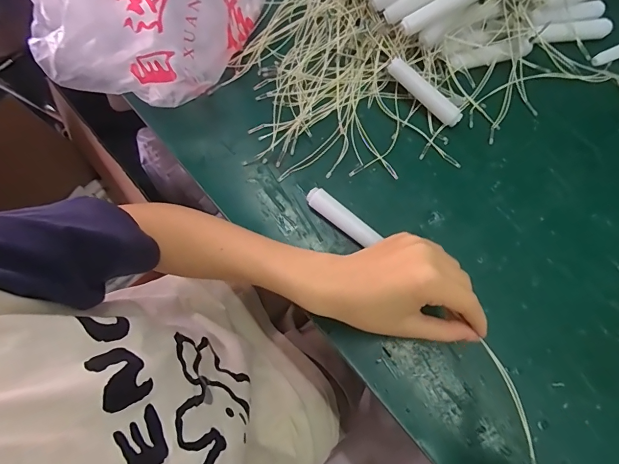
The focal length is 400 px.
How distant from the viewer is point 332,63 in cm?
42.6

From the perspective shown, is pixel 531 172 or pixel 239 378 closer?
pixel 531 172

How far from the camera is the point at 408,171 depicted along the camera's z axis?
1.306 ft

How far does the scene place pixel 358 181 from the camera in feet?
1.302

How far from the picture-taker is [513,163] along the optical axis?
0.401m

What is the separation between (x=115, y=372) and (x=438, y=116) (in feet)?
1.203

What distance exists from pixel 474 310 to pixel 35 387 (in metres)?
0.275

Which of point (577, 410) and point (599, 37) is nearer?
point (577, 410)

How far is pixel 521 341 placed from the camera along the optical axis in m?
0.354

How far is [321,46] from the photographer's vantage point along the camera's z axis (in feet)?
1.419

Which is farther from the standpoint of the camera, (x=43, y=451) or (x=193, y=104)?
(x=193, y=104)

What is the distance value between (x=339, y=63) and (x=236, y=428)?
1.261ft

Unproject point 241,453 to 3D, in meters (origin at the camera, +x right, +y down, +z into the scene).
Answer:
(-0.061, 0.200, 0.355)

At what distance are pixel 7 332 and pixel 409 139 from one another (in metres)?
0.366

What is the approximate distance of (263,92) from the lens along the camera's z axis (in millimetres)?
431

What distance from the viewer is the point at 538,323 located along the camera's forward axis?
357 millimetres

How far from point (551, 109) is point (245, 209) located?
336 millimetres

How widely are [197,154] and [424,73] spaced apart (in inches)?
10.10

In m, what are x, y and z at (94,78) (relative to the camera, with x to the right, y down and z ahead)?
(-0.202, -0.145, 0.372)

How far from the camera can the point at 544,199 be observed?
0.390 meters

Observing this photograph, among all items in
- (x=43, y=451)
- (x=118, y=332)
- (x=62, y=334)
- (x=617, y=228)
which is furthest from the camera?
(x=617, y=228)

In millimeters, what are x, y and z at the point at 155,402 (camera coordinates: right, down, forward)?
(-112, 124, 288)

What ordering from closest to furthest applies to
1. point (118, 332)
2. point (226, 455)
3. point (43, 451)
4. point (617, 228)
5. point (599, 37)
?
1. point (43, 451)
2. point (118, 332)
3. point (226, 455)
4. point (617, 228)
5. point (599, 37)
